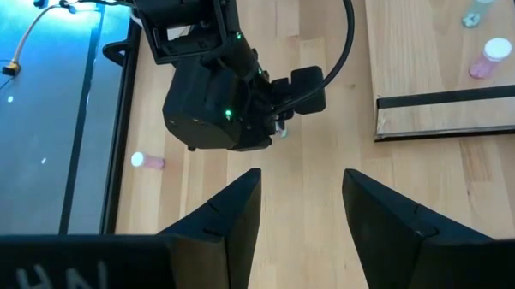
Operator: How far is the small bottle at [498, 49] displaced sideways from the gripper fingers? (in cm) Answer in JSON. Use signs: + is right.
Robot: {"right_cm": 24.8}
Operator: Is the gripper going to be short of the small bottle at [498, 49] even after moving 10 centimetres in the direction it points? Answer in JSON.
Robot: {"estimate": true}
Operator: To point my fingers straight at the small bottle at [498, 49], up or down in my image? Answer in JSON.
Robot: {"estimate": "up"}
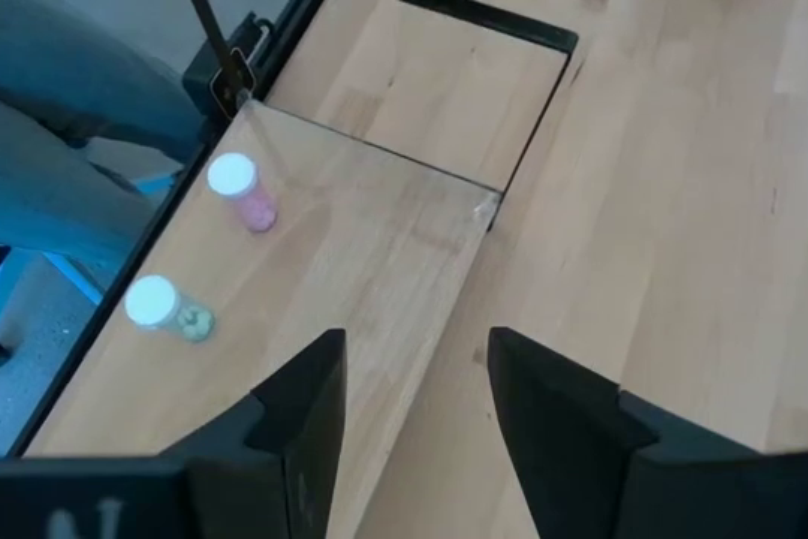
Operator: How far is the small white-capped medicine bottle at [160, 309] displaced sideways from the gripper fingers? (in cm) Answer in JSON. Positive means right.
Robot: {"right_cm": -11.8}
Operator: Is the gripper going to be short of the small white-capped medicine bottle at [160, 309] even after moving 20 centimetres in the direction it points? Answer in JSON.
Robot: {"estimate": false}
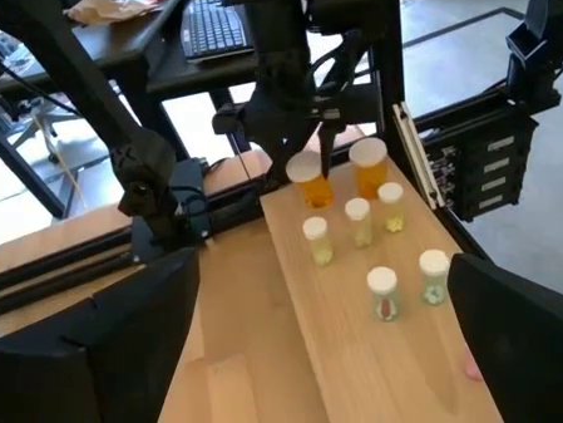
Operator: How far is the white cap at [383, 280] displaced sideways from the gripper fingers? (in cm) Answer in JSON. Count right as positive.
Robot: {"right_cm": 7.7}
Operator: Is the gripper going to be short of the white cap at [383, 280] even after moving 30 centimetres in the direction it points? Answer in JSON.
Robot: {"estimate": false}
